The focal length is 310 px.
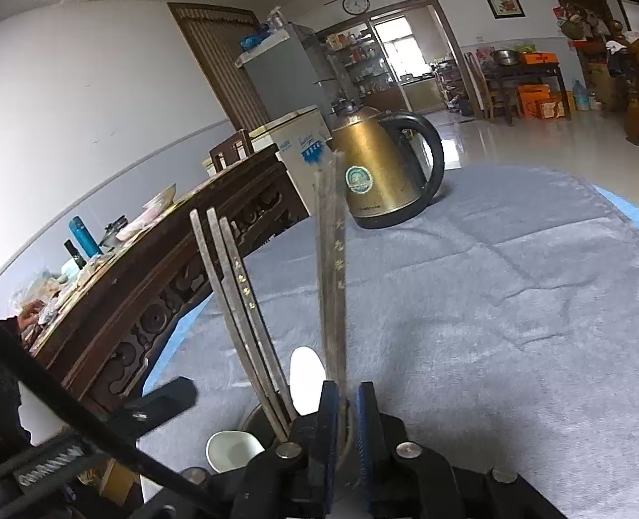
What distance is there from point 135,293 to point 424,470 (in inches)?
23.93

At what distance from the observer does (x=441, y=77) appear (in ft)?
13.113

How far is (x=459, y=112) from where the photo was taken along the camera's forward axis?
166.01 inches

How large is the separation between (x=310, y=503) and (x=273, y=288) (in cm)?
49.2

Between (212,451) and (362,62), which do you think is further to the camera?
(362,62)

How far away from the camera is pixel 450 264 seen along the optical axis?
0.384 metres

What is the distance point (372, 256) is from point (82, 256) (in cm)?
117.5

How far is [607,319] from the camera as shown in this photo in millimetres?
200

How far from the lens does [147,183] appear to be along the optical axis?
165.8 cm

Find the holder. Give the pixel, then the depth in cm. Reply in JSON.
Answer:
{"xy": [257, 422], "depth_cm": 18.4}

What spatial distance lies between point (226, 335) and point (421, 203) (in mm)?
412

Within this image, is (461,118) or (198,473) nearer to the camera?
(198,473)

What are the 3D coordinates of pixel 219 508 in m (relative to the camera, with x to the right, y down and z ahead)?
(-0.026, 0.058, 0.054)

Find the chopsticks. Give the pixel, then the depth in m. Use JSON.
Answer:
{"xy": [331, 281], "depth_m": 0.150}

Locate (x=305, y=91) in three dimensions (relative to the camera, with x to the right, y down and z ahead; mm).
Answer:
(-163, -1652, 2706)

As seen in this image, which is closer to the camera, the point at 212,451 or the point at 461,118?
the point at 212,451

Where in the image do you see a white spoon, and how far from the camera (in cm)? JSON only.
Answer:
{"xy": [306, 371], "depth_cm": 18.3}

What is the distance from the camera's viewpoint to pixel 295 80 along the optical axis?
105.01 inches

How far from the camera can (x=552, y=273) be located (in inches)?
11.19

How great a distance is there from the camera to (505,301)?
0.945 feet
